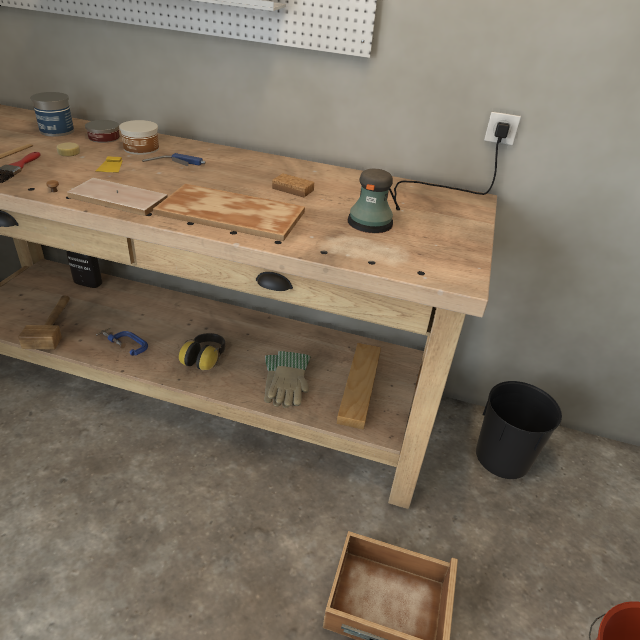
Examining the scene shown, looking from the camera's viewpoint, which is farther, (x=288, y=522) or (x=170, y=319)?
(x=170, y=319)

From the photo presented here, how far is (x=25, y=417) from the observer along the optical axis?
1.966m

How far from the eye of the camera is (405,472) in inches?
65.98

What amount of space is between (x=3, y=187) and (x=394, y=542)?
5.039 feet

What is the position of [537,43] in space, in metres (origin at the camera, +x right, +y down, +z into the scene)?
(0.577, -0.734, 1.432)

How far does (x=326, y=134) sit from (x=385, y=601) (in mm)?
1418

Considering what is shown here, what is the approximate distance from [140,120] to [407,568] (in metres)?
1.639

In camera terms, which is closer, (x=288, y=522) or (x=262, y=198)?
(x=262, y=198)

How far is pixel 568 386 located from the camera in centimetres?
201.1

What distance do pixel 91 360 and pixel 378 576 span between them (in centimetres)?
117.9

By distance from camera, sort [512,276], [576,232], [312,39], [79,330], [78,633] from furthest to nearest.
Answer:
[79,330] > [512,276] > [576,232] > [312,39] > [78,633]

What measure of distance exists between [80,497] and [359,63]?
1594 millimetres

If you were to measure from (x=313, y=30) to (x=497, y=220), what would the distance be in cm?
80.2

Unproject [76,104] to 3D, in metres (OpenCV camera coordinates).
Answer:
(-0.876, -0.775, 1.941)

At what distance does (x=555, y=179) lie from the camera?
5.287ft

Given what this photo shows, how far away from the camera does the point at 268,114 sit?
175.5 centimetres

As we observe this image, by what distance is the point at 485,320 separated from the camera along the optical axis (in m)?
1.954

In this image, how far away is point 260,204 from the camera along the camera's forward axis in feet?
4.812

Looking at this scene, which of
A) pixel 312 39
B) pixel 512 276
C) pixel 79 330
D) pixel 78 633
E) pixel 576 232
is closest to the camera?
pixel 78 633

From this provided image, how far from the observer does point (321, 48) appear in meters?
1.572

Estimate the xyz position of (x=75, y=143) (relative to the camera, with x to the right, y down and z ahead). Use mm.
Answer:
(-774, -559, 1708)

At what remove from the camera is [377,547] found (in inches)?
61.88

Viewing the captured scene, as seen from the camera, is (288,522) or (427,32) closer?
(427,32)
